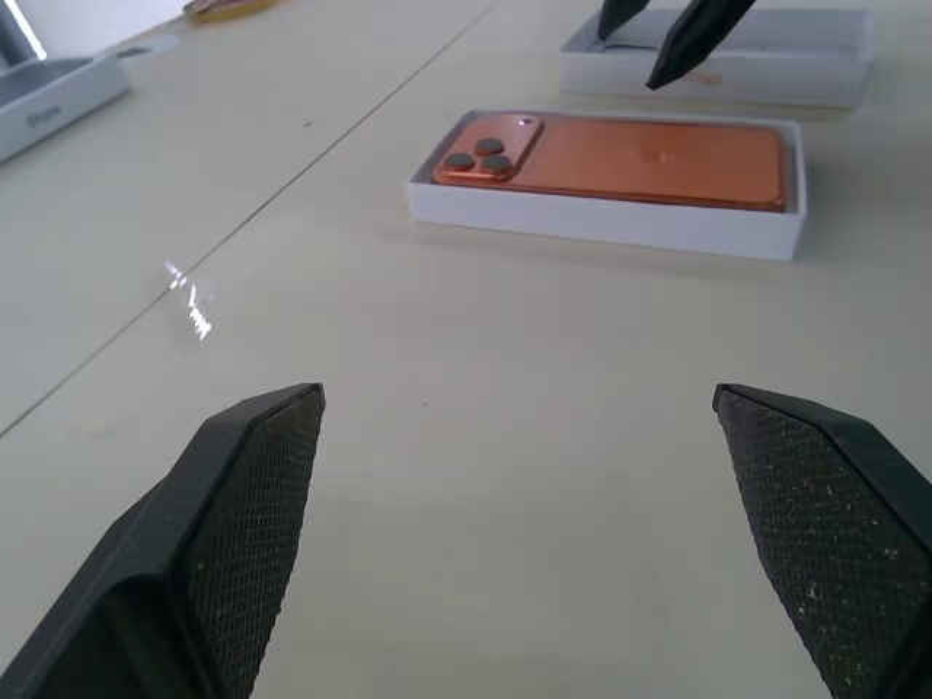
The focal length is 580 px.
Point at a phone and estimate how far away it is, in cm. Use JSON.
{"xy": [626, 159], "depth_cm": 27.2}
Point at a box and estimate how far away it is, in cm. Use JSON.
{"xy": [605, 227], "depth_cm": 25.5}
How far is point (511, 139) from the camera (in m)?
0.299
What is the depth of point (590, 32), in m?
0.421
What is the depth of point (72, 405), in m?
0.229
